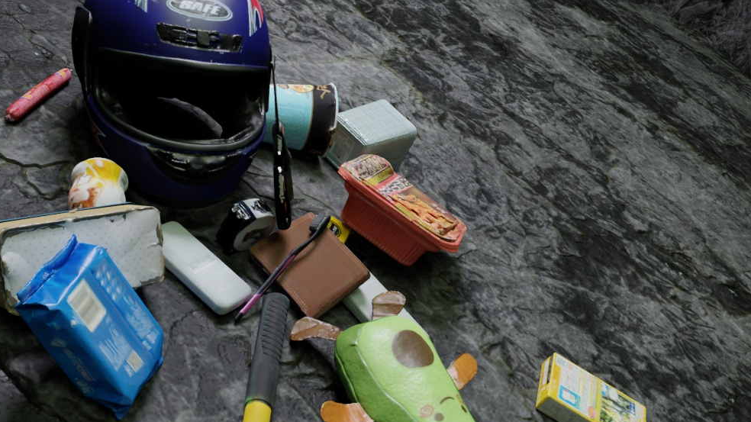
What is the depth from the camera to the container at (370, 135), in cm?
108.0
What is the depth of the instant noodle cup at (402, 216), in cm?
95.5
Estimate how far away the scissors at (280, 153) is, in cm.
87.4
